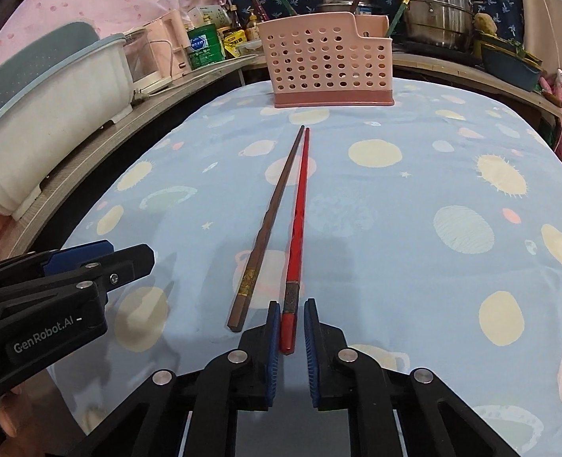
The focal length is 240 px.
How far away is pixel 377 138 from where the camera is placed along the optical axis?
0.23 meters

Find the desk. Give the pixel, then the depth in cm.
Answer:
(410, 220), 15.2 cm

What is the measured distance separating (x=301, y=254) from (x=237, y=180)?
11.0 cm

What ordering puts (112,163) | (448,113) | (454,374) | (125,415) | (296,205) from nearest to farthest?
(125,415)
(454,374)
(296,205)
(448,113)
(112,163)

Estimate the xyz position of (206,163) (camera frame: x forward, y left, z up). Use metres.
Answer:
(0.268, 0.086, 0.076)

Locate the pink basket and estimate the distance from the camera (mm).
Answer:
[327, 62], 280 mm

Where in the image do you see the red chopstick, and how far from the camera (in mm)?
(296,236), 161 mm

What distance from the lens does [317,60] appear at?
11.10 inches

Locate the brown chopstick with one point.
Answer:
(267, 227)

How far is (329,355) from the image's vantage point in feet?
0.25

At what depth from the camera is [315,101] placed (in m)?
0.33

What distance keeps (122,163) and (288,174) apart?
326 millimetres

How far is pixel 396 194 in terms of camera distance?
17.2 centimetres

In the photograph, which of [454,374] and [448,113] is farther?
[448,113]

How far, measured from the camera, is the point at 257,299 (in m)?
0.14

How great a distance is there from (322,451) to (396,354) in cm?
5.9

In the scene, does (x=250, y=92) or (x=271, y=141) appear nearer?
(x=271, y=141)

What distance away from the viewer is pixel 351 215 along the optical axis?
0.17 metres

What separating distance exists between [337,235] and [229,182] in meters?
0.12

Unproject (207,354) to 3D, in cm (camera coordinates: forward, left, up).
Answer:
(11.8, 4.1, -6.8)

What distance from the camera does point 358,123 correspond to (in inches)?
10.35
